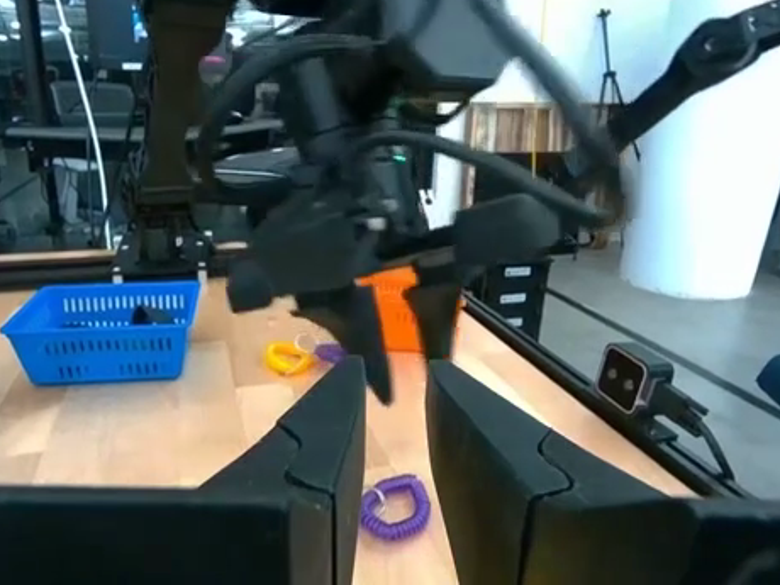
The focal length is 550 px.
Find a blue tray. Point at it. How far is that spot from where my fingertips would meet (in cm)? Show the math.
Where the fingertips would meet: at (389, 380), depth ≈ 11.0 cm
Blue tray: at (80, 345), depth ≈ 44.9 cm
Ahead = object depth - fingertip depth = 44.9 - 11.0 = 33.9 cm
Right of the fingertips ≈ -22.2 cm
Down from the fingertips ≈ 3.0 cm
Straight-line distance = √(ahead² + right² + down²) = √(33.9² + (-22.2)² + 3.0²) = 40.6 cm
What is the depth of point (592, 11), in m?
2.590
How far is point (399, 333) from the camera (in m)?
0.535
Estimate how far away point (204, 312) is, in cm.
60.8
